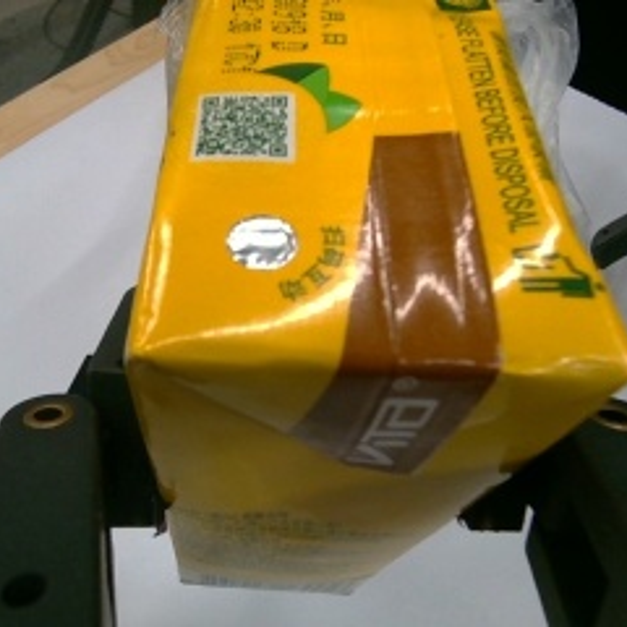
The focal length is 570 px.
depth from camera for the QR code at (241,126)
[a] 0.03 meters [b] 0.06 meters [c] 0.02 meters [d] 0.13 meters
b
width of the QR code at (241,126) in meters? No need to be exact.
0.01 meters
